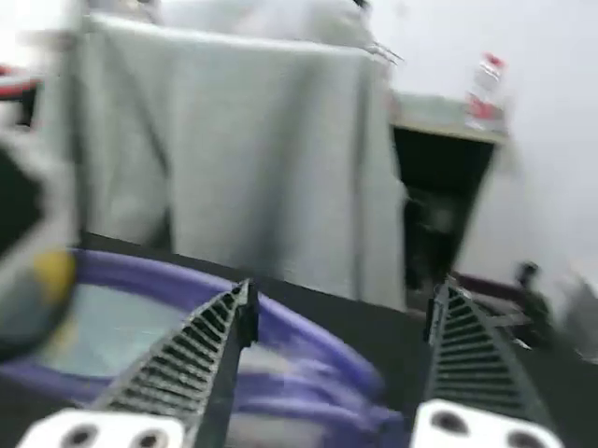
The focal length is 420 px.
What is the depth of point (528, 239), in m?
1.518
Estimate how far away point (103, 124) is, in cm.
55.8
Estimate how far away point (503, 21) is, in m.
1.301
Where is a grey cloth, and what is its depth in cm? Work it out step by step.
Position in the image: (281, 187)
Edge pixels: (89, 142), (399, 181)
Span in pixels = sqrt((399 - 89)^2 + (181 - 142)^2) = 312 px
Real span ≈ 41.2 cm
Depth = focal length * real span / span in pixels = 420 * 41.2 / 312 = 55.5 cm
